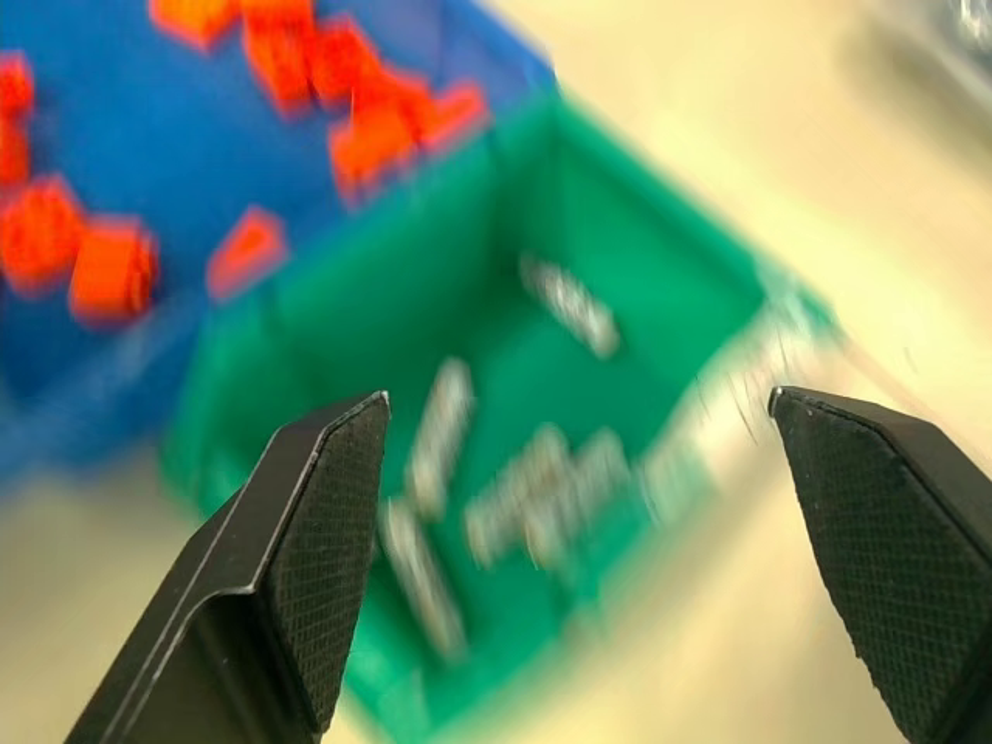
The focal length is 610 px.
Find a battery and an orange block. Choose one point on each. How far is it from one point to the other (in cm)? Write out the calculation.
Battery: pixel (414, 564), depth ≈ 19.2 cm
Orange block: pixel (115, 275), depth ≈ 21.9 cm
Gap across the image ≈ 14.7 cm
Depth gap = 21.9 - 19.2 = 2.7 cm
Total distance = √(gap across the image² + depth gap²) = √(14.7² + 2.7²) = 14.9 cm
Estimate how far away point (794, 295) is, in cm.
18.0
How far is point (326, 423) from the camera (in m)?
0.078
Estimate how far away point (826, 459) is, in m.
0.085
